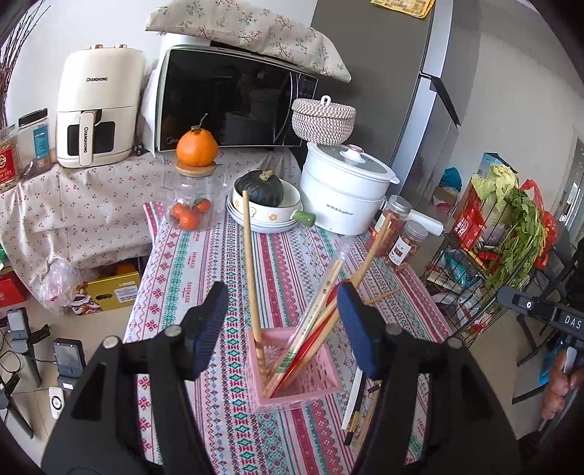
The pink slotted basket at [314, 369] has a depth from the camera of 0.206 m.
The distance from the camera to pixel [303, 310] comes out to 0.348 m.
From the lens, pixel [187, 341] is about 0.068 m away.
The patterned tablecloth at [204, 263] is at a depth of 0.377 m.
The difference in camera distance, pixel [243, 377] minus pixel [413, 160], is -0.357 m.
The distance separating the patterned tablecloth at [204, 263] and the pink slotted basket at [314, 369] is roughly 0.258 m.
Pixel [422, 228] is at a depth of 0.440 m.
